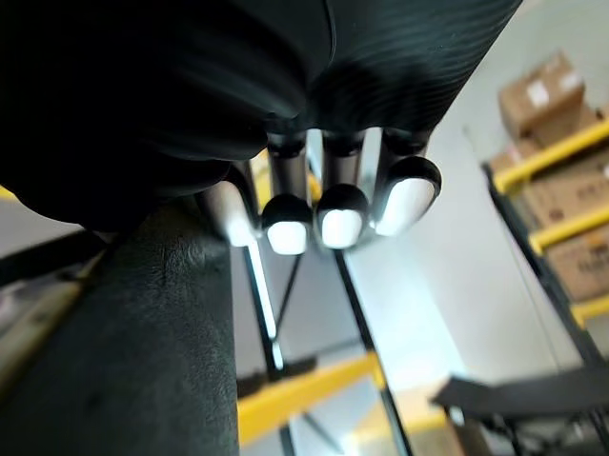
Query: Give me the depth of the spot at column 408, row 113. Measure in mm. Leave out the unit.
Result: 81
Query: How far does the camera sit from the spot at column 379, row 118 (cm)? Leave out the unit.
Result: 8.3
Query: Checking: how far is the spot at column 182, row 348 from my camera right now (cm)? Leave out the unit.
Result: 7.6
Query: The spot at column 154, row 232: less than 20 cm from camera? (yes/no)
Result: yes
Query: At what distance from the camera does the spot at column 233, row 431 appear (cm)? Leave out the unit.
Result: 8.9
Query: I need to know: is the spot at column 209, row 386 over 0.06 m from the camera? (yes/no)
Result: yes
